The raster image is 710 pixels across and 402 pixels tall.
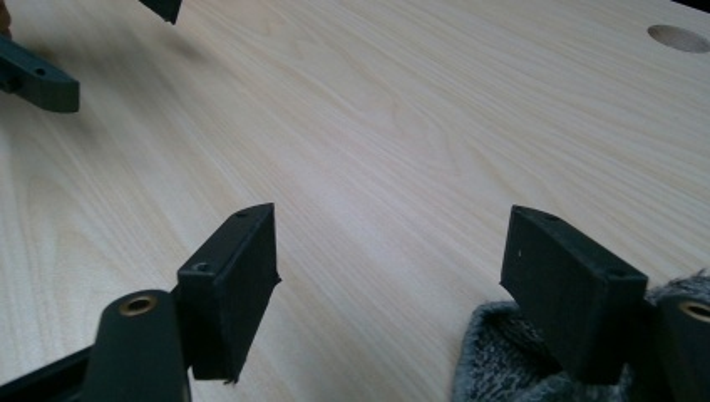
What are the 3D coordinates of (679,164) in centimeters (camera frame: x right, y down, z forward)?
(18.5, -2.0, 20.6)

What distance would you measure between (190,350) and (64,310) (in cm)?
10.3

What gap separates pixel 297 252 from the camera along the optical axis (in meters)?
0.157

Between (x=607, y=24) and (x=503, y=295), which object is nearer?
(x=503, y=295)

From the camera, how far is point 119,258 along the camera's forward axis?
15.0cm

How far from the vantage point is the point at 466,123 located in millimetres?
220

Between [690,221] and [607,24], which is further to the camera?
[607,24]

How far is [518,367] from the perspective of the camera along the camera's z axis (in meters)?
0.126

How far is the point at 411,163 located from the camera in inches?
7.68

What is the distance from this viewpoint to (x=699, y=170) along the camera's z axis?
8.03 inches

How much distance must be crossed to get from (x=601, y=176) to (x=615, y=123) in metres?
0.056

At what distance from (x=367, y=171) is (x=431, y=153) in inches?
1.54

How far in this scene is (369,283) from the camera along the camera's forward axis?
149 millimetres

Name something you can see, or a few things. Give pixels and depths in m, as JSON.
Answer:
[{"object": "grey cloth", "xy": [494, 360], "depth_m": 0.127}]

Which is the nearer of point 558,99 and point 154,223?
point 154,223

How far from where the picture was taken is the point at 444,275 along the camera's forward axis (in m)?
0.153

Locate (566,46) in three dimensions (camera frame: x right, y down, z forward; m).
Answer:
(0.171, -0.124, 0.291)
